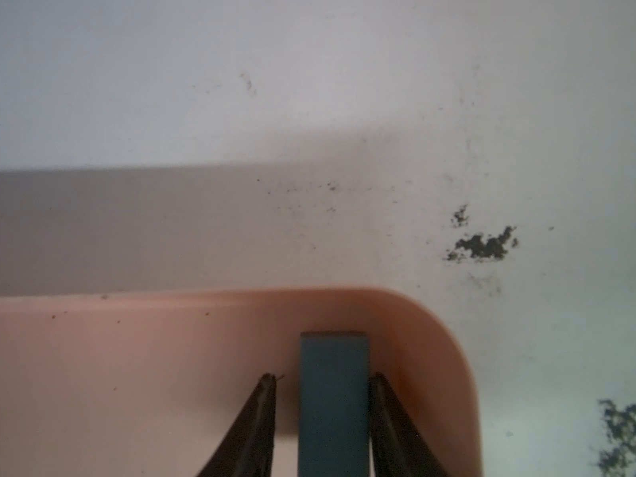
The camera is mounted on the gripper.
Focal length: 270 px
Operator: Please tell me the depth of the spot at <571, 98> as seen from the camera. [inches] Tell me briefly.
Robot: That's 4.3 inches.
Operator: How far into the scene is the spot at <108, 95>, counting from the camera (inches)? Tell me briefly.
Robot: Somewhere near 4.4 inches.
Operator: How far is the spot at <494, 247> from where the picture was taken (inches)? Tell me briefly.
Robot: Estimated at 4.2 inches.
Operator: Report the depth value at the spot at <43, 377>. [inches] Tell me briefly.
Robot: Looks like 4.1 inches.
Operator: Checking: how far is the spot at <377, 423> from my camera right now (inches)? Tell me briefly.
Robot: Estimated at 3.2 inches.
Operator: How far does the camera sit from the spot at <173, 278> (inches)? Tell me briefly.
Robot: It's 4.2 inches away.
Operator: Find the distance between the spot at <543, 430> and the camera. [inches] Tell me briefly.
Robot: Estimated at 4.0 inches.
